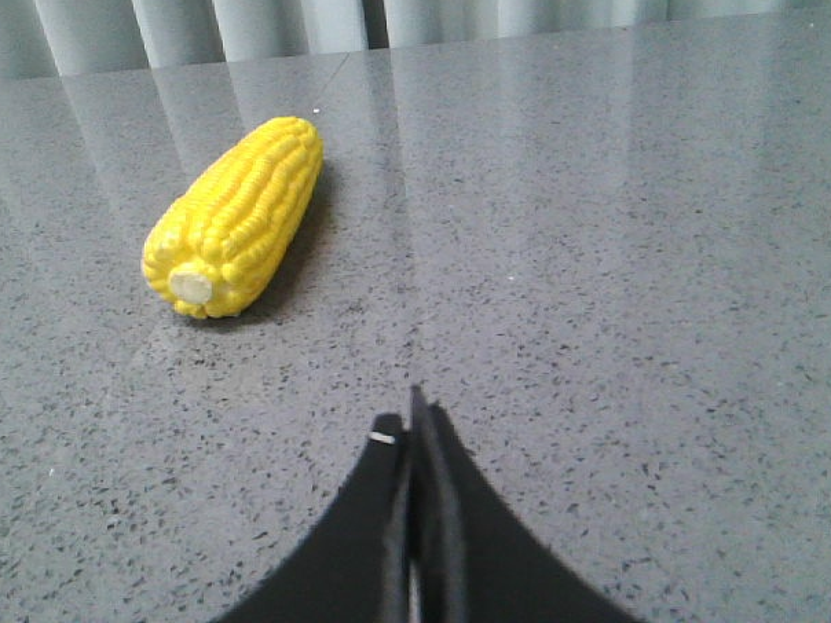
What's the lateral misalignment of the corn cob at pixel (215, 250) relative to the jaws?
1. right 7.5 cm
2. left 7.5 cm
2
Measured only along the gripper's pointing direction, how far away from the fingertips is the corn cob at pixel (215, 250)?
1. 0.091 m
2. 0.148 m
2
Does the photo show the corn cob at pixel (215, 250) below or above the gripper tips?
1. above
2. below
1
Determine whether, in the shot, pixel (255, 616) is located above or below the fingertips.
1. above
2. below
2
